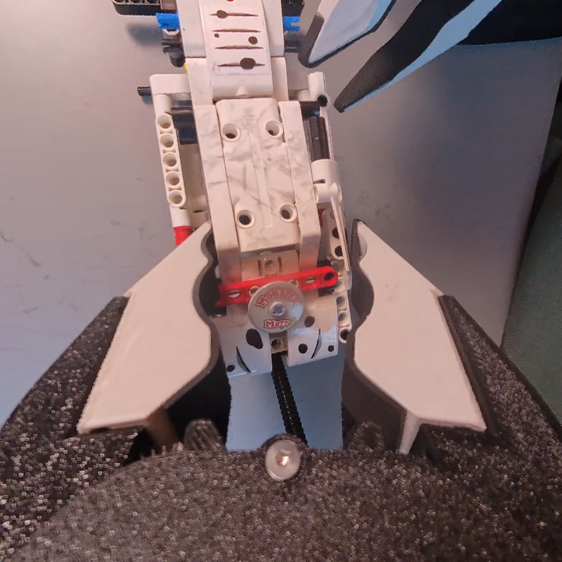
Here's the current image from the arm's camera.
Which object has the greater depth, the spot at (539, 237) or the grey table at pixel (36, 85)? -> Looks like the spot at (539, 237).
How far from the camera would you say the lego model at pixel (257, 166) is in m? -> 0.118 meters from the camera.
From the grey table at pixel (36, 85), how far is the spot at (198, 309) in m? -> Approximately 0.173 meters.
Depth-wise, the spot at (141, 421) or the spot at (46, 30): which comes first? -> The spot at (141, 421) is the nearer one.
Is the spot at (198, 309) at a shallower depth than the spot at (332, 370)? (yes/no) -> yes
